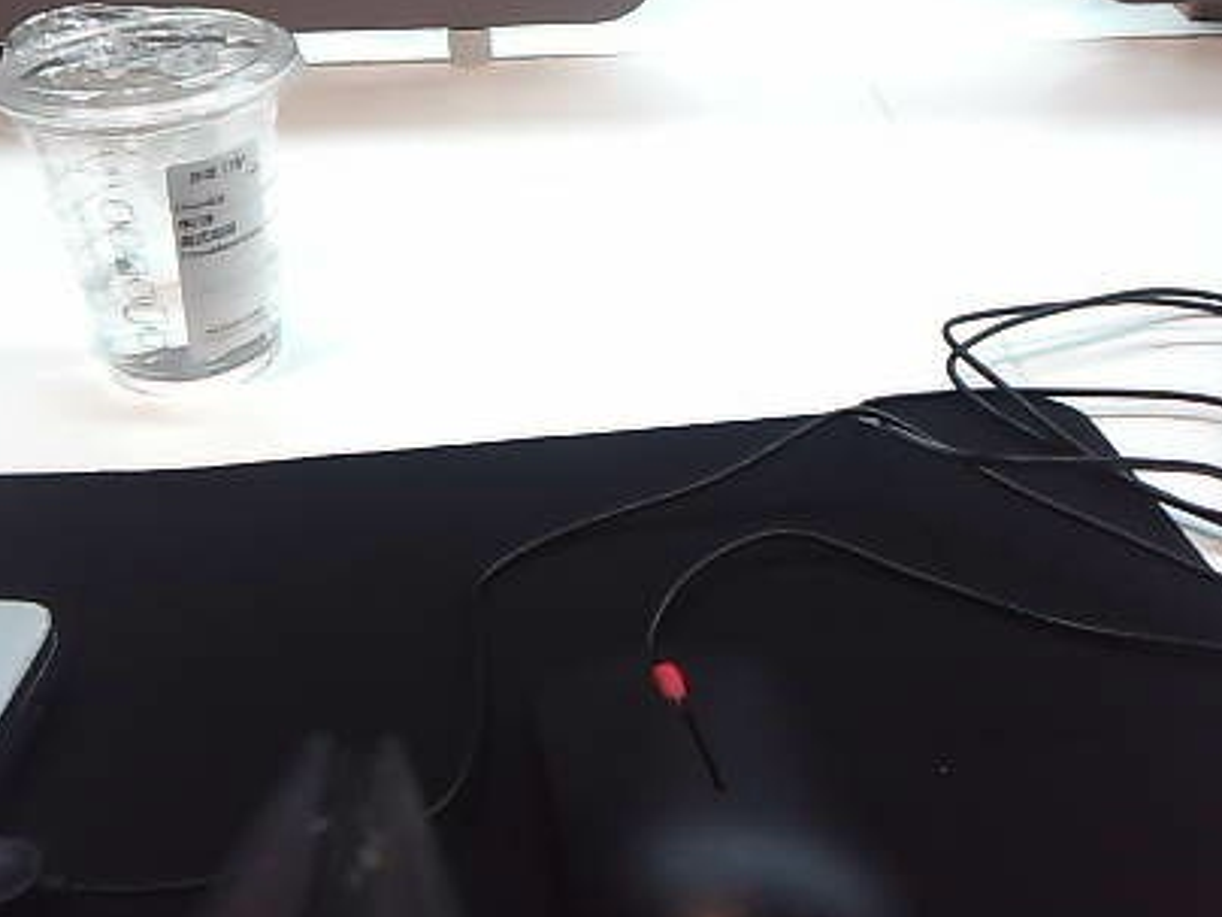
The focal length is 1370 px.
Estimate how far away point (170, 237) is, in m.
0.41
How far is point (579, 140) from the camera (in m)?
0.62
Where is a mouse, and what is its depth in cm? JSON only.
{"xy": [718, 873], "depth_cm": 24.0}
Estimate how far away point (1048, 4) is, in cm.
76.7
